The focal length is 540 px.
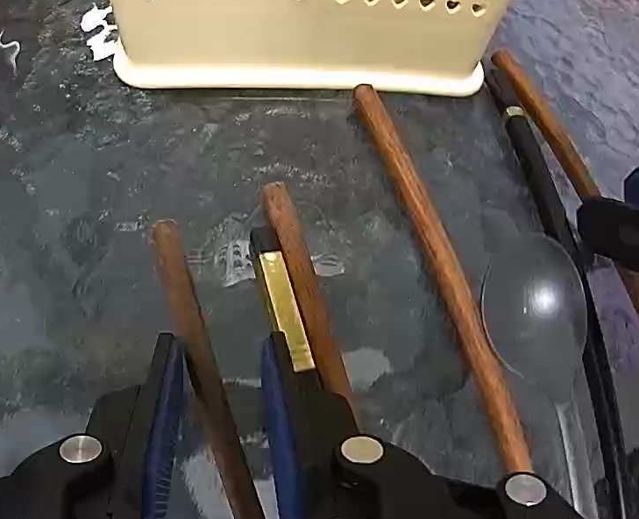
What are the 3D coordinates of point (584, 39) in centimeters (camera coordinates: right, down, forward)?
(13.1, -9.9, 22.0)

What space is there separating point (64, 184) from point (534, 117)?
16.4 centimetres

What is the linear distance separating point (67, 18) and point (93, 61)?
32 millimetres

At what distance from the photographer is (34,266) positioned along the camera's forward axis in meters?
0.135

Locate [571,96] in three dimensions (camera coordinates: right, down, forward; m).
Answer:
(0.106, -0.063, 0.198)

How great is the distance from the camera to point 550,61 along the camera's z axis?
0.677ft

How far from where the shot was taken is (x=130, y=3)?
0.138 meters

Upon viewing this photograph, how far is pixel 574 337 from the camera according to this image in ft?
0.461

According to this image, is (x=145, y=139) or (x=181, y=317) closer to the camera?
(x=181, y=317)

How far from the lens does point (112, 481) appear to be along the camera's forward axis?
0.242 ft

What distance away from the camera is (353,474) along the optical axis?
79mm

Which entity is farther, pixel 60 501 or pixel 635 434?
pixel 635 434

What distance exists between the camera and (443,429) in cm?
13.2

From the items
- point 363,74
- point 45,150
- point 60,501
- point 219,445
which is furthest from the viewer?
point 363,74

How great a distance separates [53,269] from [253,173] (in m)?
0.065

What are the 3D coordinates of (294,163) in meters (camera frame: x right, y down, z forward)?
(-0.008, -0.029, 0.162)

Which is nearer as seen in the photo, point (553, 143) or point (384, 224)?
point (384, 224)

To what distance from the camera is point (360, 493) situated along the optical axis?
0.253 ft

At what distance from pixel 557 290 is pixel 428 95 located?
83 millimetres

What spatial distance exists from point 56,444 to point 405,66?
0.154 metres

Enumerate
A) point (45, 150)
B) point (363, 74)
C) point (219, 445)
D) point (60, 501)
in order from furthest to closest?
point (363, 74)
point (45, 150)
point (219, 445)
point (60, 501)

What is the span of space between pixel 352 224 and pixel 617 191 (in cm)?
10.6

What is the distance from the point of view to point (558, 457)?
0.430 feet
